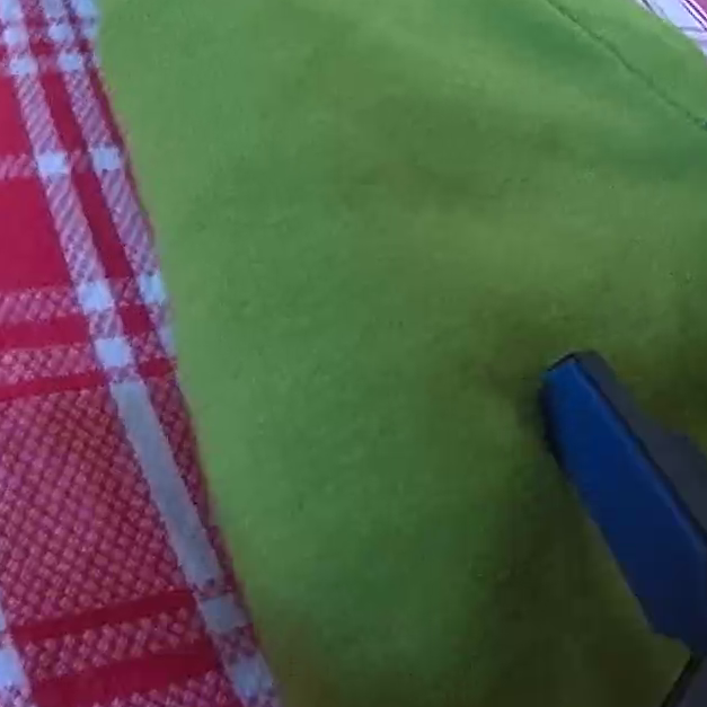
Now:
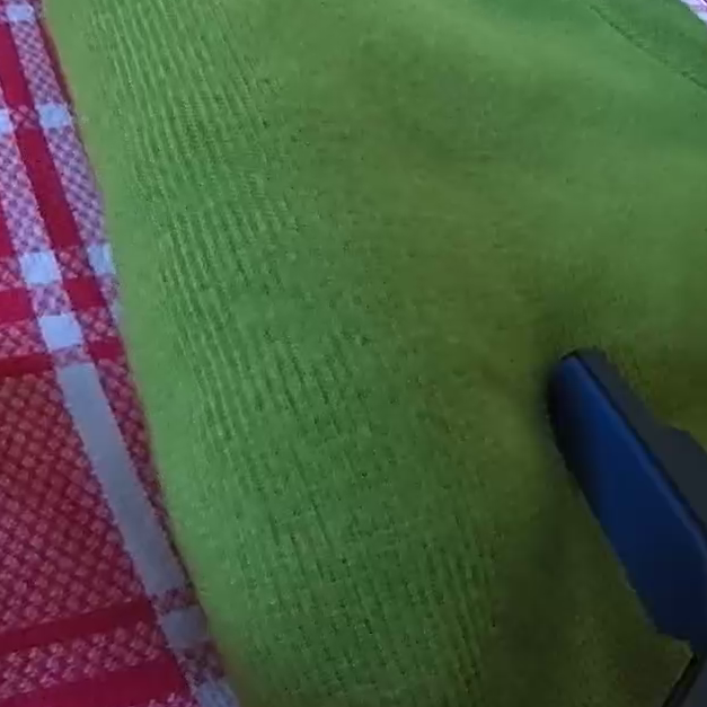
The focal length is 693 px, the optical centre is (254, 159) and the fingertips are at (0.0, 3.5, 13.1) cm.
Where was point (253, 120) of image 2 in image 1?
[286, 164]
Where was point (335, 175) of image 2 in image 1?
[357, 211]
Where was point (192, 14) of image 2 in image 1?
[232, 67]
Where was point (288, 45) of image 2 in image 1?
[319, 96]
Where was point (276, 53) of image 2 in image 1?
[308, 103]
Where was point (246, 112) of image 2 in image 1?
[280, 157]
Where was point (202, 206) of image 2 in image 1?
[241, 241]
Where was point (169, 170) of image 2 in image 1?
[212, 208]
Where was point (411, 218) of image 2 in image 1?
[424, 248]
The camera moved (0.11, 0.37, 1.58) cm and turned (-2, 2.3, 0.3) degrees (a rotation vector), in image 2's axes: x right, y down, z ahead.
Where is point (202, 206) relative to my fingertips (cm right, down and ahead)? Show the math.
In image 1: (241, 241)
Lens distortion: too large to triangulate
Depth ≈ 11.5 cm
Right of the camera = (x - centre x) × depth / focal length = (202 - 254) × 11.5 / 693 = -0.9 cm
Down from the camera = (y - centre y) × depth / focal length = (206 - 159) × 11.5 / 693 = 0.8 cm
From the fingertips = (right, down, depth) - fingertips = (-0.9, 0.8, 11.5) - (0.0, 3.5, 13.1) = (-0.9, -2.7, -1.6) cm
Between the fingers? no
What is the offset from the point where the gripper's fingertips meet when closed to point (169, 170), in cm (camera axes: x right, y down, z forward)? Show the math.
In image 1: (212, 208)
Lens distortion: small
Without the rotation = (212, 208) rotated by (2, -2.3, -0.3) degrees = (184, 184)
Parallax in x = 184 - 169 = 15 px
Pixels from centre = 184 - 254 = -70 px
Depth = (focal length × move right - pixels from centre × move ahead) / parallax = (693 × 0.11 - (-70) × 1.58) / 15 = (76.23 - (-110.6)) / 15 = 186.83 / 15 = 12.5 cm
Right of the camera = (x - centre x) × depth / focal length = (169 - 254) × 12.5 / 693 = -1.5 cm
Down from the camera = (y - centre y) × depth / focal length = (170 - 159) × 12.5 / 693 = 0.2 cm
From the fingertips = (right, down, depth) - fingertips = (-1.5, 0.2, 12.5) - (0.0, 3.5, 13.1) = (-1.5, -3.3, -0.6) cm
Between the fingers? no
